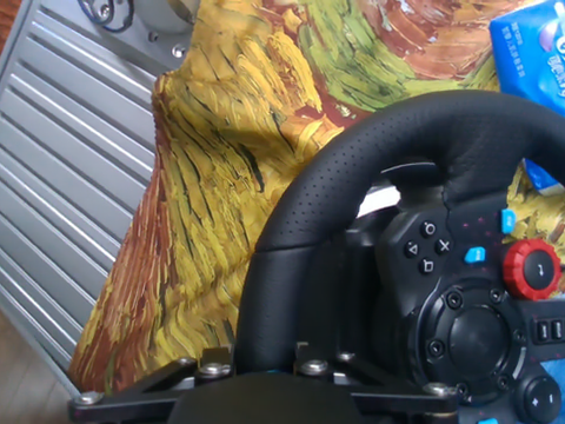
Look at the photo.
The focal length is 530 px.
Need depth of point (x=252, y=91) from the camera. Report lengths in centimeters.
Estimated at 56.5 cm.

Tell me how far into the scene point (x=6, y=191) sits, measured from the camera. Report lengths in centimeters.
About 77.8 cm from the camera.

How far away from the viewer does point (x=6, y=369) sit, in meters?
Around 2.100 m.

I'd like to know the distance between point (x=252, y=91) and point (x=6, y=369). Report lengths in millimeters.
Somewhere around 2011 mm.

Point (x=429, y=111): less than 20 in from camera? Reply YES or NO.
YES

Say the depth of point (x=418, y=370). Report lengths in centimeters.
Around 29.8 cm.

